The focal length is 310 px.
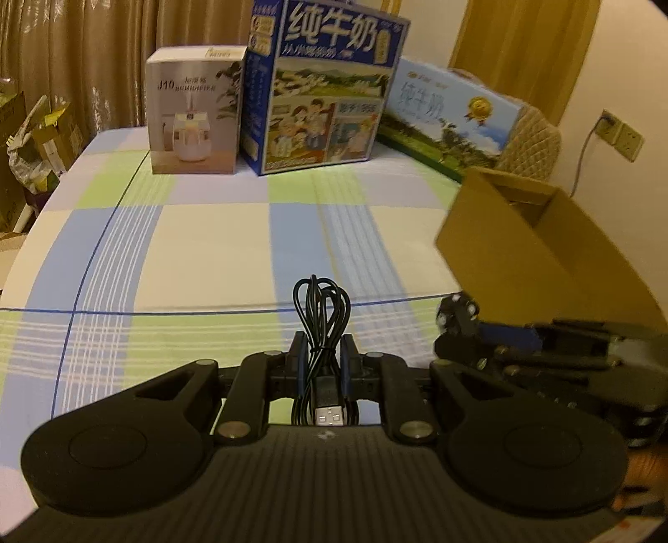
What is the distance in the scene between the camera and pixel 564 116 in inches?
27.82

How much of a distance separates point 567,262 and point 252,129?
1.727ft

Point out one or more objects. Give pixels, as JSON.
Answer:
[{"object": "coiled cable", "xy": [320, 309]}]

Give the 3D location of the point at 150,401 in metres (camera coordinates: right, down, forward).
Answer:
(-0.044, 0.034, 0.063)

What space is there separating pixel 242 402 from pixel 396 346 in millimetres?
243

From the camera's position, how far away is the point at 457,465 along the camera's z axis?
1.82 inches

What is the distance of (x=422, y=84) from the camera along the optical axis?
51.1cm

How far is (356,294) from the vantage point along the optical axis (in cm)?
32.9

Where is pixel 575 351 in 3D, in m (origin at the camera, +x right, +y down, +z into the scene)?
(0.153, 0.053, 0.141)

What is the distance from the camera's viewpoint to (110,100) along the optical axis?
1.03 meters

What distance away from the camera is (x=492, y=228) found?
0.30 meters

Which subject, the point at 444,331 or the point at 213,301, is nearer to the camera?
the point at 444,331

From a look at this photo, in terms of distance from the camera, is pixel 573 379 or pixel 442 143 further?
pixel 442 143

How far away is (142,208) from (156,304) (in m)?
0.16

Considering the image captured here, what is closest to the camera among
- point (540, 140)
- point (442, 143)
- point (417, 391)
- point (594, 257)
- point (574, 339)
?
point (417, 391)

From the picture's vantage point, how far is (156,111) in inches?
13.42

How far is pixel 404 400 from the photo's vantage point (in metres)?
0.07

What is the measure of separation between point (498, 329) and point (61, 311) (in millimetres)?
386
